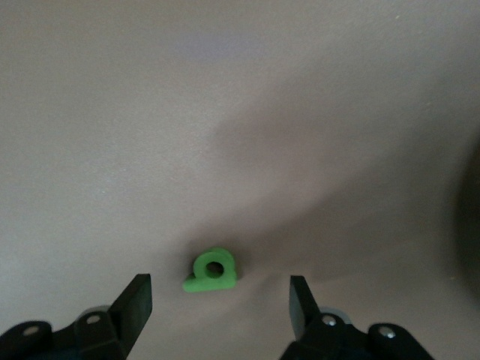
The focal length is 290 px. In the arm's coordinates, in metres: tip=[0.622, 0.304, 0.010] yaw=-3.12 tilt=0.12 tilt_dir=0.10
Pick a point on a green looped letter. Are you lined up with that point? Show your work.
Green looped letter: at (211, 272)
Going straight down, the gripper lands at: (224, 280)
Offset right in the picture ≈ -0.009 m
Offset up in the picture ≈ 0.003 m
Picture right, in the arm's axes = (cos(yaw), sin(yaw)) = (cos(-3.12), sin(-3.12)) = (-1.000, -0.022)
Picture up, in the arm's axes = (-sin(yaw), cos(yaw)) = (0.022, -1.000)
Move = offset right · picture right + offset up · picture up = -0.009 · (-1.000, -0.022) + 0.003 · (0.022, -1.000) = (0.009, -0.003) m
New position = tip + move = (0.622, 0.304) + (0.009, -0.003) = (0.631, 0.301) m
Length of the move = √(0.009² + (-0.003)²) = 0.009 m
Lined up (within 0.02 m)? 0.009 < 0.02, so yes
